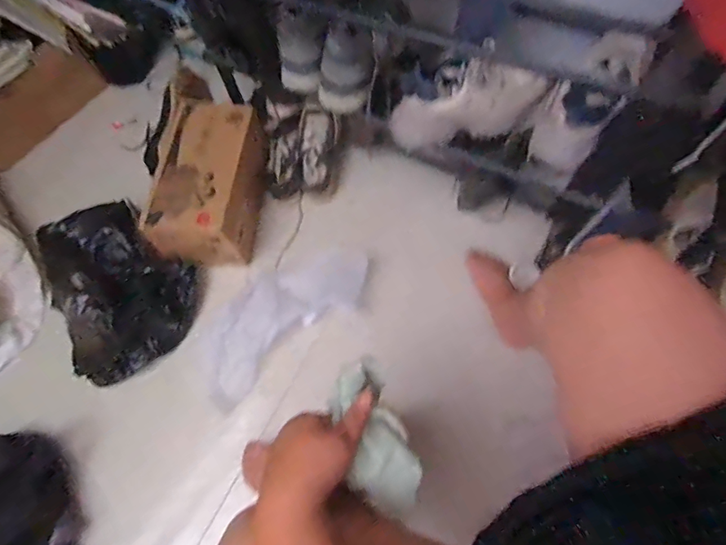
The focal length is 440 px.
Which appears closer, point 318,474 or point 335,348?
point 318,474

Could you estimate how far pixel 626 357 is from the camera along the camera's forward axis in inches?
27.08

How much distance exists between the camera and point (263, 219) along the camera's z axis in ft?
3.212

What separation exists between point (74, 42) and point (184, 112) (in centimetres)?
36.8

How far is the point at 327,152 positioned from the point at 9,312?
77.0 cm

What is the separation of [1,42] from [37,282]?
541 millimetres

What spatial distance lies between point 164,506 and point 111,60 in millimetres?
1071

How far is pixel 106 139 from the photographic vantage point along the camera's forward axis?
110.4 centimetres

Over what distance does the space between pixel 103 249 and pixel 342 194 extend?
1.686 ft

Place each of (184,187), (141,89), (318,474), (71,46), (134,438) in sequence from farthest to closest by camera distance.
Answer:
(141,89) → (71,46) → (134,438) → (184,187) → (318,474)

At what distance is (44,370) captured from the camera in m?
0.902

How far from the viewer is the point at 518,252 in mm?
953

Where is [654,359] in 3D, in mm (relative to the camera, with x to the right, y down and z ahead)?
(439, 130, 659)

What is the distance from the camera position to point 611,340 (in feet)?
2.316

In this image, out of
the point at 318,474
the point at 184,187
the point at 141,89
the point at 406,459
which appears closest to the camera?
the point at 318,474

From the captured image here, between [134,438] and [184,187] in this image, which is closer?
[184,187]

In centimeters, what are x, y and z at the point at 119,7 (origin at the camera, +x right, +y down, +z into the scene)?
(-60.1, -65.4, 108.3)

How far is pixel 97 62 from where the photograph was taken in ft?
3.622

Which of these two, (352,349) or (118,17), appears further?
(118,17)

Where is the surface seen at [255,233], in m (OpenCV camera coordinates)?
(-0.236, -0.086, 0.961)

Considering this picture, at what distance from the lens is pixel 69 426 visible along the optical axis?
86.8 cm

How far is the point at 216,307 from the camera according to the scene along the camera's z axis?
88.5 cm

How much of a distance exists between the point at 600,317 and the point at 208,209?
0.720 meters
